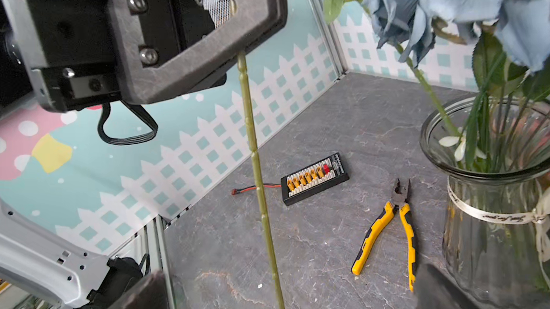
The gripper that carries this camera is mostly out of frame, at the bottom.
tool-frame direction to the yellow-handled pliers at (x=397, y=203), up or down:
Down.
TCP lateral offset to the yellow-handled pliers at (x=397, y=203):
182 mm right.
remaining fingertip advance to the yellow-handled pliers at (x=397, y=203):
286 mm.
